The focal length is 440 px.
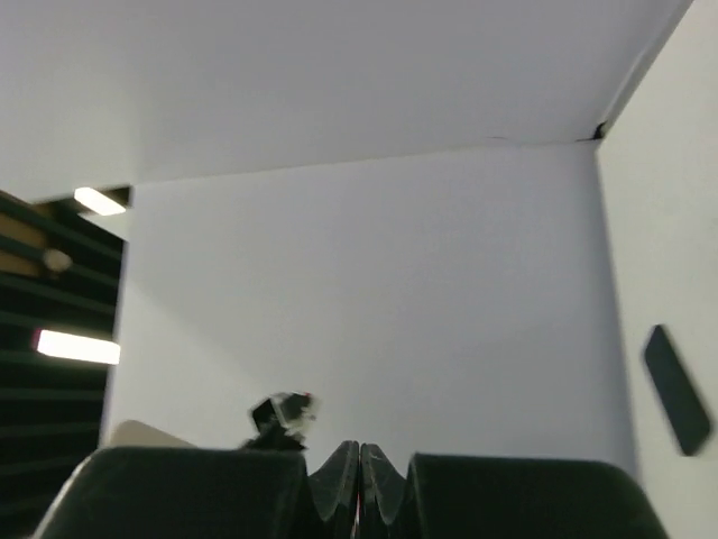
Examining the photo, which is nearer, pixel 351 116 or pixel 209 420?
pixel 351 116

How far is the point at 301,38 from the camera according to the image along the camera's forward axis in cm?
51.3

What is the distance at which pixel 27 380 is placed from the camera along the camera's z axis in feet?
8.09

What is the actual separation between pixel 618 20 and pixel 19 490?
3262mm

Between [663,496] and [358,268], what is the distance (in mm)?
560

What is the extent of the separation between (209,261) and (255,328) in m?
0.18

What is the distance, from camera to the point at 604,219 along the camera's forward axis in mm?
765

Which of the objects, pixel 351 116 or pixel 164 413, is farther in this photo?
pixel 164 413

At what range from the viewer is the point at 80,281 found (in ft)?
9.23

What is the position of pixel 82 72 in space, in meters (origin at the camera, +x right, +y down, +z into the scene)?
(-0.349, -0.249, 0.556)

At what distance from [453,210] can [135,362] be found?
688 millimetres

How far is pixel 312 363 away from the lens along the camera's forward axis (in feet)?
2.66

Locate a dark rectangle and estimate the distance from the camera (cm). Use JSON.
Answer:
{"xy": [677, 389], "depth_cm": 49.2}

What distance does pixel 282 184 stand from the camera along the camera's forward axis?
90.7 cm

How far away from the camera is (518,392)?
734 mm

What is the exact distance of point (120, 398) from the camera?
85.6 centimetres

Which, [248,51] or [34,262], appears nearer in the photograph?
[248,51]

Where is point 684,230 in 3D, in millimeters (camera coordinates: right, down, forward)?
(344, -39, 457)
